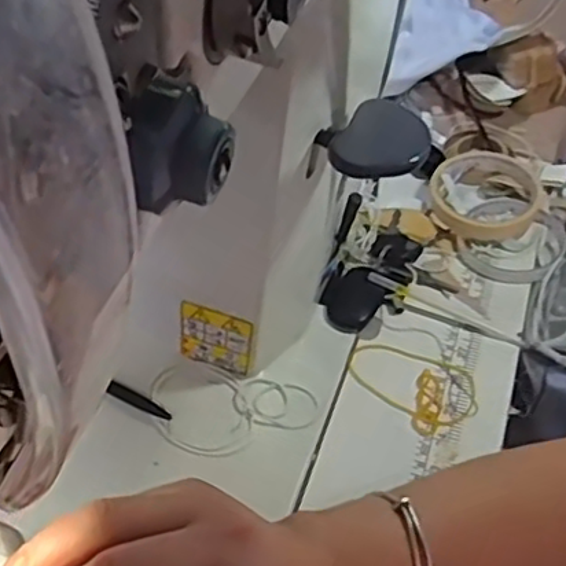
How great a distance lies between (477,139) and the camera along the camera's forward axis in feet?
2.24

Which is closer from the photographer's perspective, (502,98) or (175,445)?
(175,445)

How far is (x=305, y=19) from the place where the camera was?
328 millimetres

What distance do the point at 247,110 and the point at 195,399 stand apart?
0.21 meters

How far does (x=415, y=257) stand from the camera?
2.000 feet

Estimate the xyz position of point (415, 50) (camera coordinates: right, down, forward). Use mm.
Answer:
(122, -213, 723)

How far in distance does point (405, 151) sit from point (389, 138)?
0.037 ft

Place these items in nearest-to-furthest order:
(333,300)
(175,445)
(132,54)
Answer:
1. (132,54)
2. (175,445)
3. (333,300)

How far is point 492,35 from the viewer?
69.7 cm

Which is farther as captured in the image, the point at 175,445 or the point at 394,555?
the point at 175,445

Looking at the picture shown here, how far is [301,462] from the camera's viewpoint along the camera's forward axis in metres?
0.50

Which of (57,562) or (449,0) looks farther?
(449,0)

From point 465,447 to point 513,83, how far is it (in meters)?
0.38

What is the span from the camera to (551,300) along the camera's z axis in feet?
2.08

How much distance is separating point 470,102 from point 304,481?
405mm

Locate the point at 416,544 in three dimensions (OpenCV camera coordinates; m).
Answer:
(0.059, 0.115, 0.338)

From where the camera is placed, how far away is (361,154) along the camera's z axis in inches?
15.08

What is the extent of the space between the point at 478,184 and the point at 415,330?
16.7cm

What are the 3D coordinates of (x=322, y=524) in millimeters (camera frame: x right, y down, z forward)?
(17, 103, 331)

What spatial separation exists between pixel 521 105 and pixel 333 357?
1.100 feet

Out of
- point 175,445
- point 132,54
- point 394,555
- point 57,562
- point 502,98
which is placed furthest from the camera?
point 502,98

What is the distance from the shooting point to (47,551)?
0.821 ft

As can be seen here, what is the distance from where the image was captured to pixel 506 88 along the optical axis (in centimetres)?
72.1
